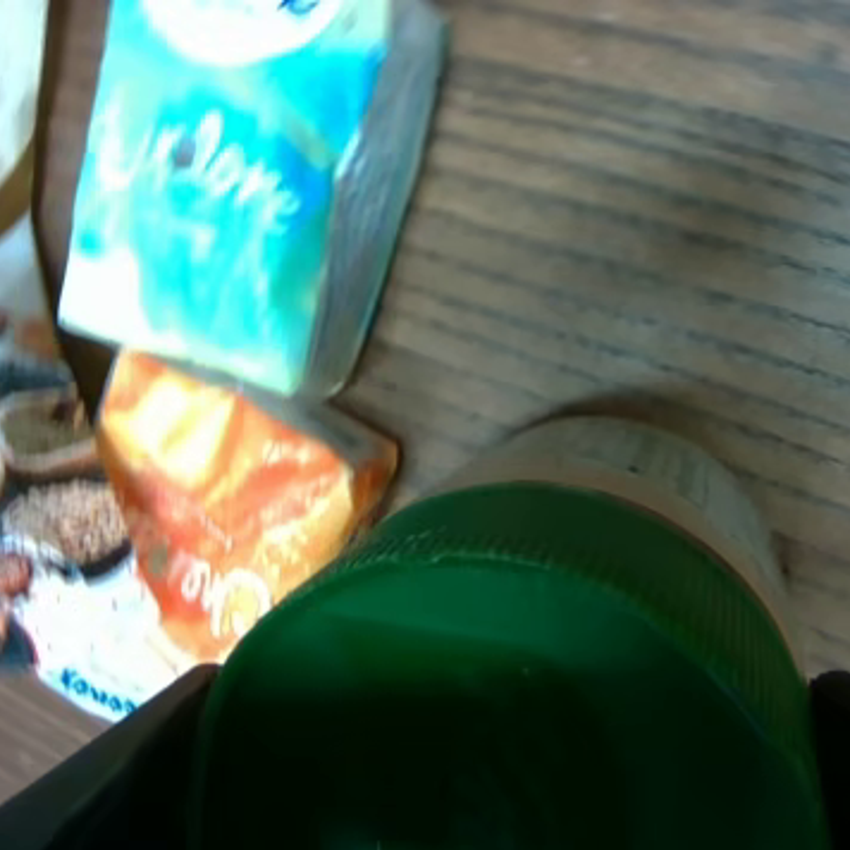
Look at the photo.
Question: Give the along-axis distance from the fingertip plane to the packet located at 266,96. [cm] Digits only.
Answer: 6.1

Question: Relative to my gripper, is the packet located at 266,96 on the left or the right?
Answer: left

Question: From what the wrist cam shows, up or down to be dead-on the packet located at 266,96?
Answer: up

